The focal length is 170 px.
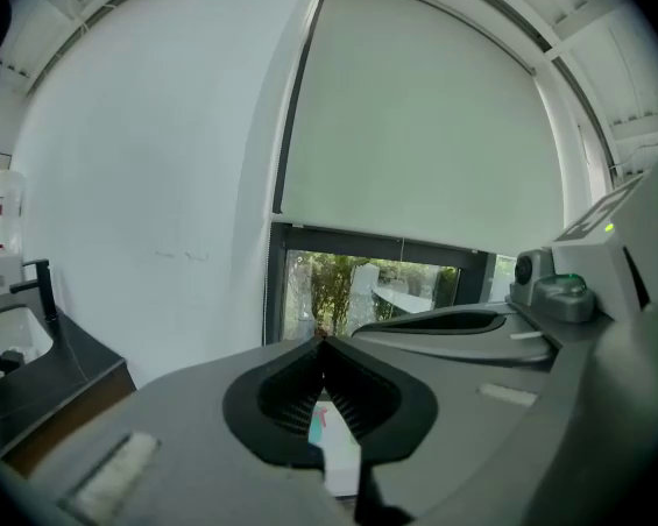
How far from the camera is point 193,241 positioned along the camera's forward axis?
22.0cm

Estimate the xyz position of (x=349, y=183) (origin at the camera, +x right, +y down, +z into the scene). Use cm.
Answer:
(5.3, -19.6, 40.6)

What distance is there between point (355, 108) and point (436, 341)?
1.776ft

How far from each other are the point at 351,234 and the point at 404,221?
0.155m

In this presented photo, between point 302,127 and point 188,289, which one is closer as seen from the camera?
point 188,289

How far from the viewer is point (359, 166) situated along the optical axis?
1.316 feet

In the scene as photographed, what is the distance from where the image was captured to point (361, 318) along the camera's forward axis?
29.19 inches

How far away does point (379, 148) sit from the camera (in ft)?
1.303

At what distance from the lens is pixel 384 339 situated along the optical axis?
0.090m

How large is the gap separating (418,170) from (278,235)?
42.2cm

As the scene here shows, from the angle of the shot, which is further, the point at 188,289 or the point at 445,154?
the point at 445,154

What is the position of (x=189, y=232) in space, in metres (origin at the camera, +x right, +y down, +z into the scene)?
(-0.210, -0.045, 0.217)

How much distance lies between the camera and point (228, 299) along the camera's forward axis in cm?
24.5

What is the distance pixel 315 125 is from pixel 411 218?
34.9 centimetres

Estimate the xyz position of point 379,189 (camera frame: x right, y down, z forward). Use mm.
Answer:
(128, -185, 414)

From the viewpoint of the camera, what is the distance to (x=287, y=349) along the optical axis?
0.289 ft

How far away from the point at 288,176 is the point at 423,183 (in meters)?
0.358

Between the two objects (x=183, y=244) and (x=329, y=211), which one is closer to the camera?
(x=183, y=244)

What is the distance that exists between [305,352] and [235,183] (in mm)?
238

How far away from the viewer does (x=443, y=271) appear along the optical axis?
708mm

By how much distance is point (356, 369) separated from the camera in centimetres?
7.8
